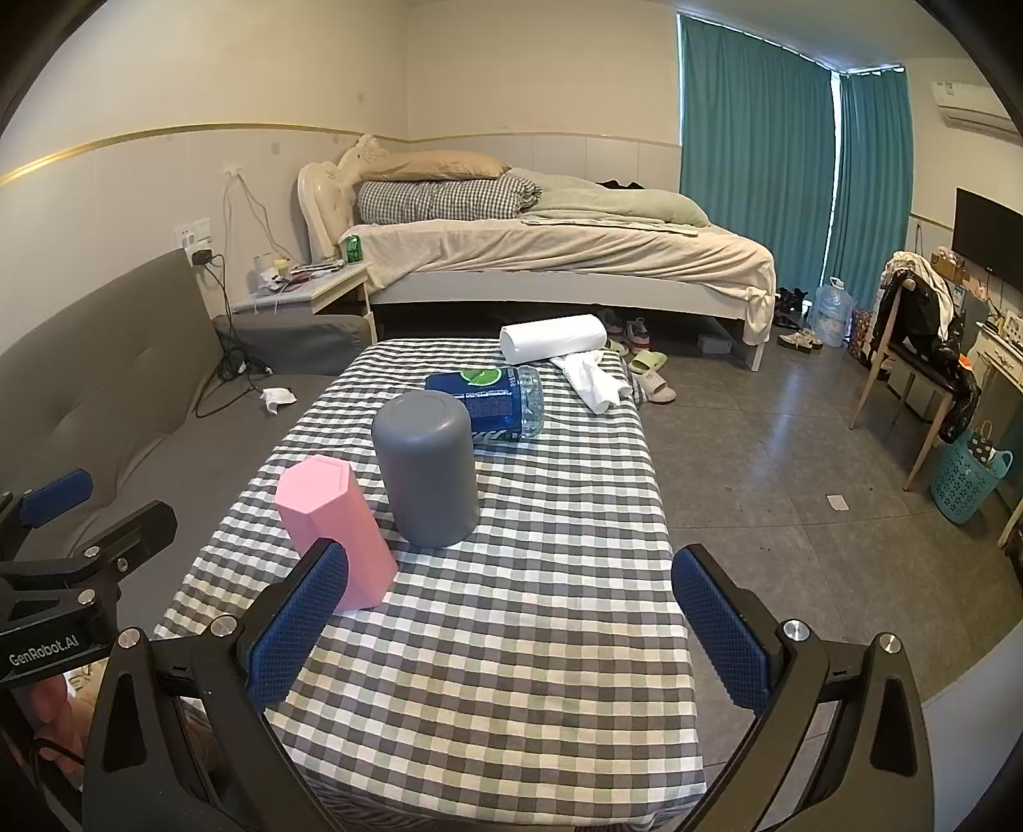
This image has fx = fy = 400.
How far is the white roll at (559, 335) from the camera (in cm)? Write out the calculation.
Real size ≈ 14.7 cm
Endpoints: (501, 347), (604, 327)
Apparent size = √((604 - 501)² + (347 - 327)²) = 105 px
Distance = focal length × real size / apparent size = 400 × 14.7 / 105 = 56.0 cm
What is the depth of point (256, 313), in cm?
113.5
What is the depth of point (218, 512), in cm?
56.1
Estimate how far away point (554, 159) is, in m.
2.47
